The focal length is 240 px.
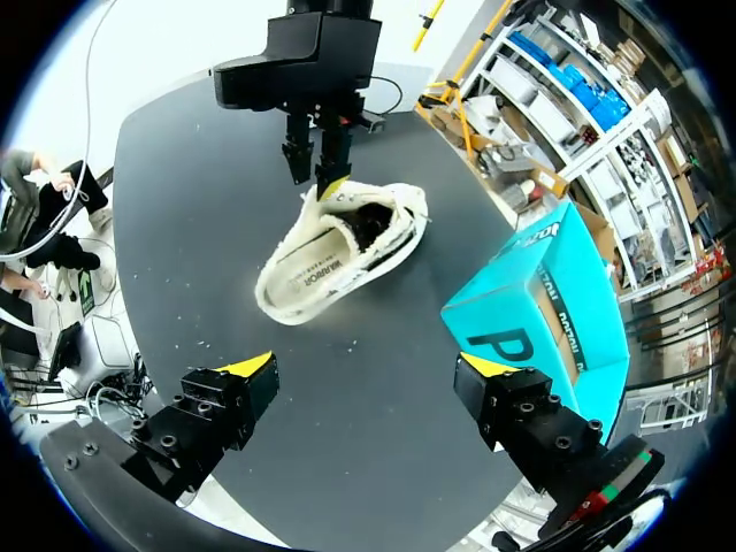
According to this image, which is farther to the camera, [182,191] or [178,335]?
[182,191]

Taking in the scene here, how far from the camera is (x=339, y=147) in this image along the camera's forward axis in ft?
0.60

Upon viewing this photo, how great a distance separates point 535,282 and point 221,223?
57.3cm

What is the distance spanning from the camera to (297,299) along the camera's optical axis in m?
0.26

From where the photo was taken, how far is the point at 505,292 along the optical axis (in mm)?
220

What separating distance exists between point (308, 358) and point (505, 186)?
172.0 cm

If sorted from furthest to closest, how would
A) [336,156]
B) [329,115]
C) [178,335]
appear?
[178,335], [336,156], [329,115]

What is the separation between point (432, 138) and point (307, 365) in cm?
51.1

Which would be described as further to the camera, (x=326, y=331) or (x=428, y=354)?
(x=428, y=354)

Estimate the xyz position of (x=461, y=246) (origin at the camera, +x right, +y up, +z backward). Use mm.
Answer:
(156, 45, -391)

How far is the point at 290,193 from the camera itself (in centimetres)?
32.9

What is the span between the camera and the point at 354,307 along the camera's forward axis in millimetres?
304

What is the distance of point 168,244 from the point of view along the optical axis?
250mm

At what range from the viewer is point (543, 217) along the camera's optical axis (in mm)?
341

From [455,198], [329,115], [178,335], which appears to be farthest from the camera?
[455,198]

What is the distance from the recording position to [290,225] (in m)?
0.31

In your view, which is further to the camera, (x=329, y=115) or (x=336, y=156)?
(x=336, y=156)

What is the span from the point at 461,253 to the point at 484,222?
10.8cm

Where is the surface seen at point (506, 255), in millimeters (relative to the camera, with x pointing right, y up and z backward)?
(209, 27, -329)

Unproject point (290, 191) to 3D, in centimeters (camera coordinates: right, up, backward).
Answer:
(-11.6, 12.0, -33.0)

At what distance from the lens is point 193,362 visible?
0.22 metres

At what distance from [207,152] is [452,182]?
1.514 feet

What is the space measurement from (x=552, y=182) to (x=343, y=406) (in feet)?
6.08
